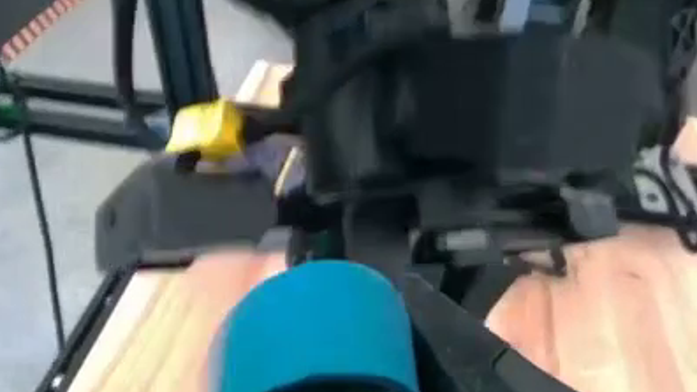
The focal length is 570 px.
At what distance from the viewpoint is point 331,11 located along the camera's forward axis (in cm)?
16.8

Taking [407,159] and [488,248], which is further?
[488,248]

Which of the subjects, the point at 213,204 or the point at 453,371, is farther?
the point at 213,204

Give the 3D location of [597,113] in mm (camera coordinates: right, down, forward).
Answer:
(64, -21, 147)

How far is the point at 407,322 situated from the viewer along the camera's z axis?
0.084 meters

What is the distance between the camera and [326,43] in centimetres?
16.2

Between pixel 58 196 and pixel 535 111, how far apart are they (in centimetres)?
168.7

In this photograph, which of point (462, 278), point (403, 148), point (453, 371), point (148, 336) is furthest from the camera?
point (148, 336)

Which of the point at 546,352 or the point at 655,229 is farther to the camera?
the point at 655,229

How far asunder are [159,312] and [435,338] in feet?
1.205

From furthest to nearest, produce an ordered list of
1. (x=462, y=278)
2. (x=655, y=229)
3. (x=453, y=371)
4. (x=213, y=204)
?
(x=655, y=229), (x=462, y=278), (x=213, y=204), (x=453, y=371)

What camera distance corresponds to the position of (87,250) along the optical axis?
1.449m

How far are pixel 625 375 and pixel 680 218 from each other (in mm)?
167

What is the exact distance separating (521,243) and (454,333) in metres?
0.133

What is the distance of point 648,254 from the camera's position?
469 mm

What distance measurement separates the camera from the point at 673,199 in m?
0.483

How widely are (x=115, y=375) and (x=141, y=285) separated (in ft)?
0.245

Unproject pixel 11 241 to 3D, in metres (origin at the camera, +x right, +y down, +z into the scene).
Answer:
(-0.870, 0.119, 1.465)

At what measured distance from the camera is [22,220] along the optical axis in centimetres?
151.9

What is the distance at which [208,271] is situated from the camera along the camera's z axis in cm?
43.8

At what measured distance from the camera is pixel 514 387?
65 mm

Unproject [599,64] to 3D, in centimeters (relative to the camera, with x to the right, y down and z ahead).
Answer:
(6.3, -3.3, 14.4)

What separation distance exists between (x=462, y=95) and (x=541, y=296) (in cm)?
32.0
